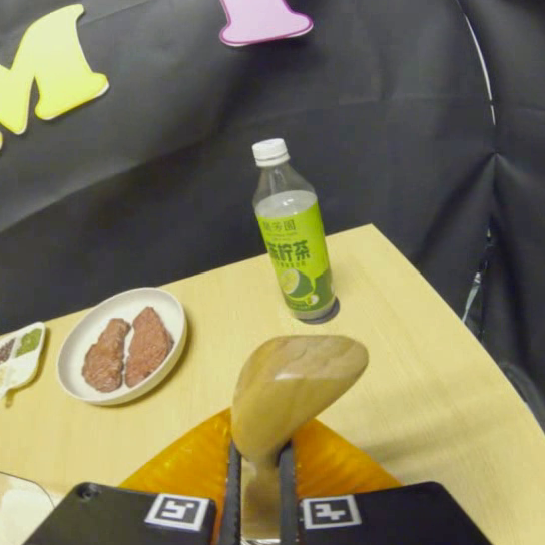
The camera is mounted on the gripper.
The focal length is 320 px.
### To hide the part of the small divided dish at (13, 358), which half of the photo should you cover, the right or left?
left

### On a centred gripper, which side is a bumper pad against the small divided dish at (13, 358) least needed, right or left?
right

